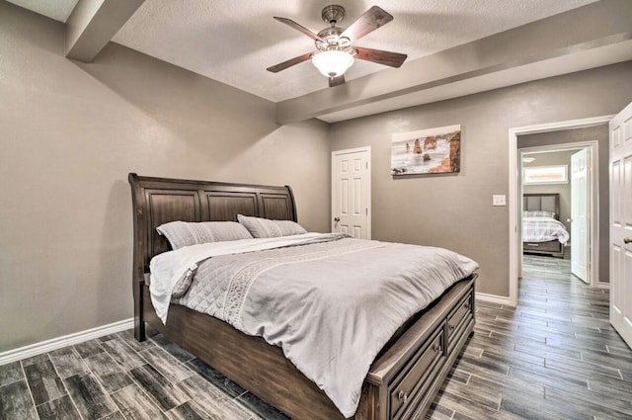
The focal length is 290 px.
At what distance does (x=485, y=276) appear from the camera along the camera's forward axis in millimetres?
3703

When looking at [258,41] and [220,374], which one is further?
[258,41]

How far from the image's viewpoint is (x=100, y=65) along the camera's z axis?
2.62 metres

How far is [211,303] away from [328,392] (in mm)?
976

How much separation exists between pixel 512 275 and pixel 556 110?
198 centimetres

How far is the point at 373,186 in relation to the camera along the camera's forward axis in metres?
4.71

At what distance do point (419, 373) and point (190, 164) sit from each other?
2.98 metres

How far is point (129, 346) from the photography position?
7.93 ft

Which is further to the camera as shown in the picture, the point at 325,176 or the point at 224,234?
the point at 325,176

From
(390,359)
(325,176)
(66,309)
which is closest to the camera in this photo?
(390,359)

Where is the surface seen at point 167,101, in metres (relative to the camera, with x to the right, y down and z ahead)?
(-1.59, -1.17, 3.08)

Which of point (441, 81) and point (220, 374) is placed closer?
point (220, 374)

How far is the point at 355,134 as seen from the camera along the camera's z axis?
491 cm

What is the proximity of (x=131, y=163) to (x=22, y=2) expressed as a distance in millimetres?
1360

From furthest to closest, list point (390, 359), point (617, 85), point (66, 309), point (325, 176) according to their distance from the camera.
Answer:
point (325, 176), point (617, 85), point (66, 309), point (390, 359)

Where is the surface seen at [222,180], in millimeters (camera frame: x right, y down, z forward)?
(-1171, -372, 3607)

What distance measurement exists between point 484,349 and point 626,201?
5.66 ft

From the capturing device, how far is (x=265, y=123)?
411 cm

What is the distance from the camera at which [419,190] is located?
4254 millimetres

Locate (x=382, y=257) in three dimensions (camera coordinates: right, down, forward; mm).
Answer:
(479, 340, 2064)

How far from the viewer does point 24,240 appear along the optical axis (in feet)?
7.34

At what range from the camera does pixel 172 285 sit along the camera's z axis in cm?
206

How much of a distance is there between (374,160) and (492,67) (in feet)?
7.57
